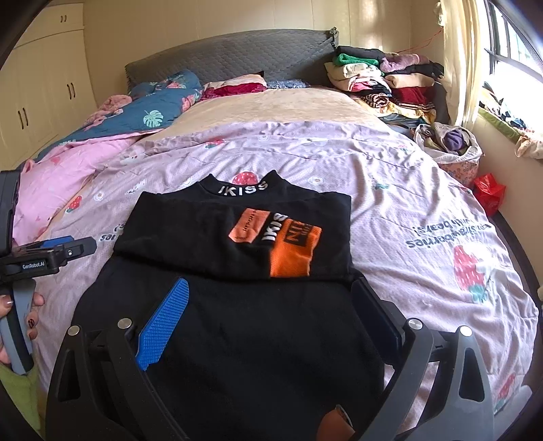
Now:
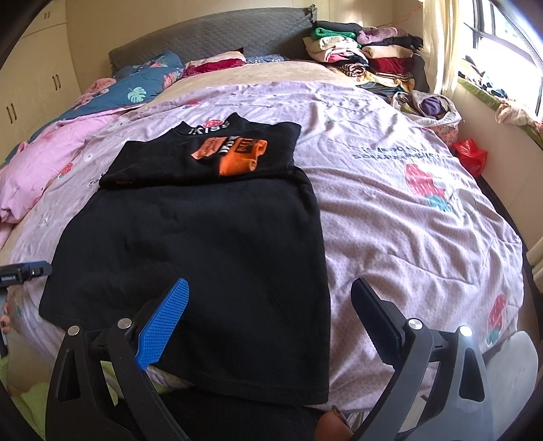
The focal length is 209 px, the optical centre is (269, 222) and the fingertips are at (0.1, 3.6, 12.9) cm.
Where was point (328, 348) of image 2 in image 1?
out of view
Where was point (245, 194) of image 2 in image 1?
[304, 310]
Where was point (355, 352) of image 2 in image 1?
out of view
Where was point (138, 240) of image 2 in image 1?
[179, 355]
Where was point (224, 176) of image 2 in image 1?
[274, 278]
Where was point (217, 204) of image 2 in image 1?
[273, 320]
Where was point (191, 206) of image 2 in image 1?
[240, 317]
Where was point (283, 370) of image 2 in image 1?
out of view
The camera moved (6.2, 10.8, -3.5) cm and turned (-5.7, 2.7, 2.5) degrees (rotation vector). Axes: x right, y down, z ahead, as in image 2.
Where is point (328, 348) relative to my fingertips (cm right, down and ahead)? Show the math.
Match in image 1: out of view, so can't triangulate
Depth by eye: about 14.7 cm
Right of the camera: about 4.9 cm
Down from the camera: about 10.5 cm
From the fingertips = (right, down, depth) - fingertips = (4.9, 10.5, 14.7) - (0.1, 3.6, 12.9) = (4.8, 6.9, 1.8) cm
If I closed now, would that point be between the fingertips? no
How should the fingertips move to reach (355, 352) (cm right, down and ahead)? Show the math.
Match in image 1: out of view, so can't triangulate
Depth by eye: about 14.4 cm
Right of the camera: about 7.4 cm
Down from the camera: about 11.3 cm
From the fingertips = (right, down, depth) - fingertips = (7.4, 11.3, 14.4) - (0.1, 3.6, 12.9) = (7.3, 7.7, 1.5) cm
If I closed now, would that point be between the fingertips? no
